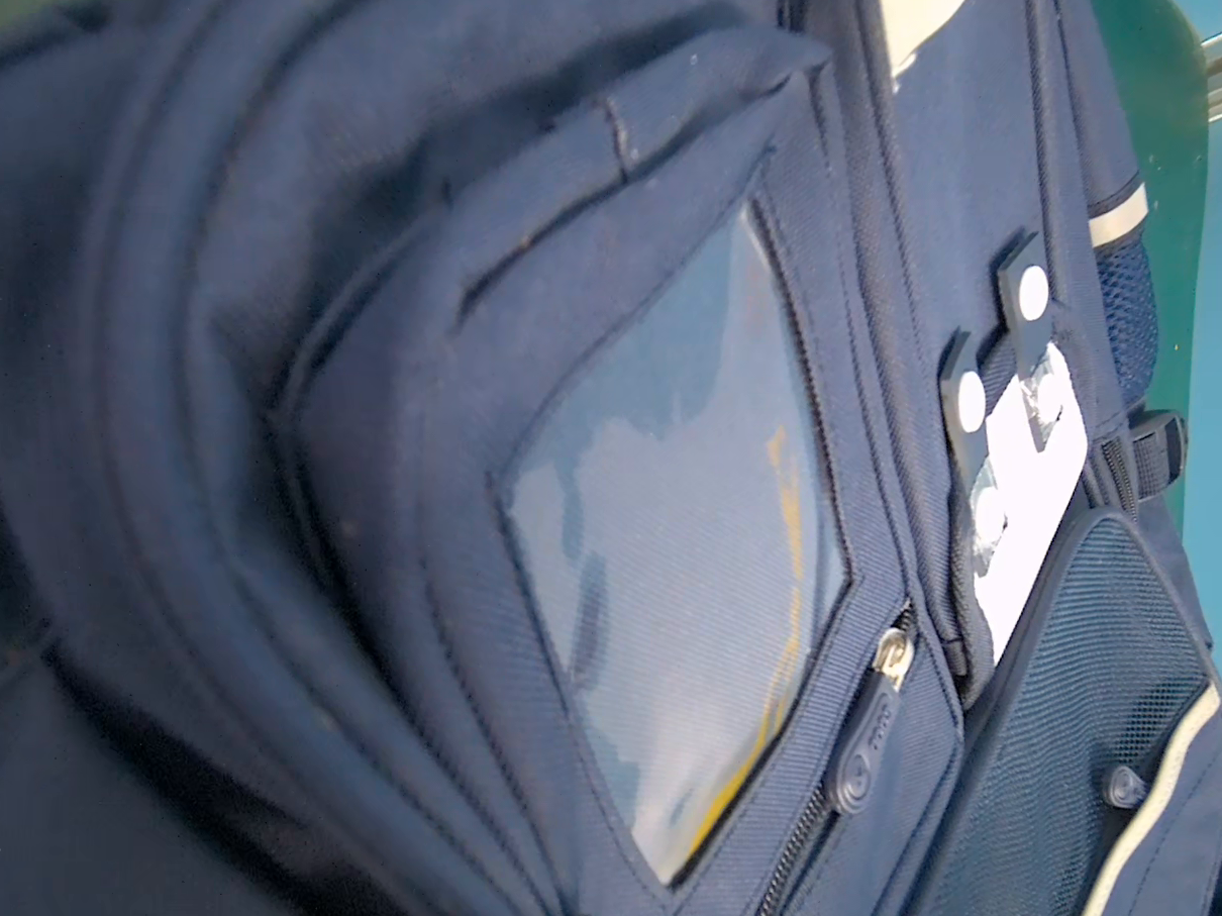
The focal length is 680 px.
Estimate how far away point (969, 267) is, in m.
0.167
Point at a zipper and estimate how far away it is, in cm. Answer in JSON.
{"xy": [839, 798], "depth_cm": 14.6}
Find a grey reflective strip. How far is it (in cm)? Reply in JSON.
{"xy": [1203, 710], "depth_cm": 24.8}
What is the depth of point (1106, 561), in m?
0.217
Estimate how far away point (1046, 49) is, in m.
0.181
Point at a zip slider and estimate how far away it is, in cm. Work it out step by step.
Position in the image: (873, 714)
Edge pixels: (839, 813), (904, 607)
Apparent size = √((904 - 839)² + (813 - 607)²) = 216 px
Actual size ≈ 4.7 cm
Distance = focal length × actual size / apparent size = 680 × 4.7 / 216 = 14.8 cm
